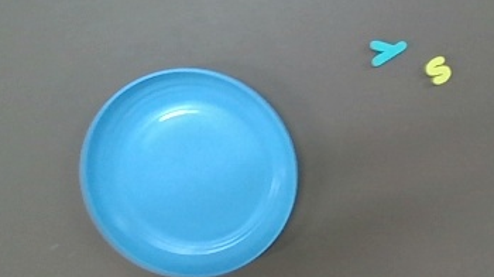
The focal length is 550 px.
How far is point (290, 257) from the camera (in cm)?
55.4
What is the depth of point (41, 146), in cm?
51.7
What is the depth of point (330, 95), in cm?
51.8
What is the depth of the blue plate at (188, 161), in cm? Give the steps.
Actual size ~ 19.7 cm
Opposite edges: (112, 97), (264, 249)
Size in pixels = sqrt((264 - 112)**2 + (249 - 97)**2) = 215 px
Depth = focal length * actual size / size in pixels = 550 * 19.7 / 215 = 50.4 cm
